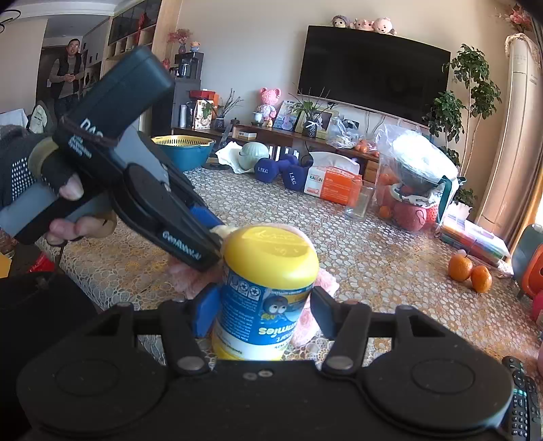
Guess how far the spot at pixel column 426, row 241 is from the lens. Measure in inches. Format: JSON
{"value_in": 19.1}

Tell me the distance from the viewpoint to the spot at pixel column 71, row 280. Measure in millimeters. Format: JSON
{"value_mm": 249}

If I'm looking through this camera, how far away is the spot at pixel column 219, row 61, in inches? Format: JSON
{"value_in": 86.7}

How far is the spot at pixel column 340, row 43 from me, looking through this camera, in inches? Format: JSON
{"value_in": 60.2}

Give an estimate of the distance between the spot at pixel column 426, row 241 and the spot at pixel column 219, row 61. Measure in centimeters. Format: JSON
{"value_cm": 265.0}

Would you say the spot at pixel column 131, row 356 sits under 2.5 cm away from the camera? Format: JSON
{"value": false}

